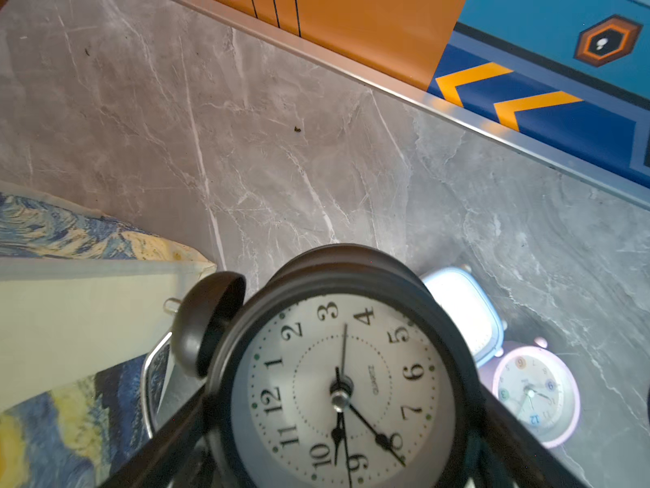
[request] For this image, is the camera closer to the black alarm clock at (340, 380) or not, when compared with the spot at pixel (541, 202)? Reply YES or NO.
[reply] YES
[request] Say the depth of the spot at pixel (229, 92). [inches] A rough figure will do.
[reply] 15 in
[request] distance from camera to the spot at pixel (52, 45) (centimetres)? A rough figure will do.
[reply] 39 cm
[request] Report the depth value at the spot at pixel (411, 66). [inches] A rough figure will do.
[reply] 14 in
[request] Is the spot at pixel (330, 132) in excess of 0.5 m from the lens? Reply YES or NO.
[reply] NO
